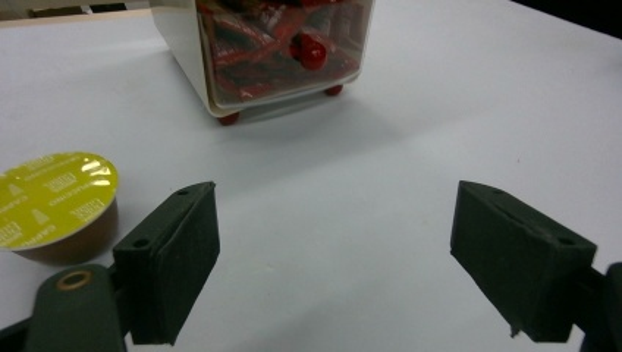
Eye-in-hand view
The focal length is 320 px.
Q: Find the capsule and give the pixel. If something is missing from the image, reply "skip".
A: (56, 201)
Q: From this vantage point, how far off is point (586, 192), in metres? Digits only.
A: 0.208
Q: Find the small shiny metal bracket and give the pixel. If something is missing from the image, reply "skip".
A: skip
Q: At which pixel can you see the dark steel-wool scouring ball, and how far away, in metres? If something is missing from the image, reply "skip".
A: skip
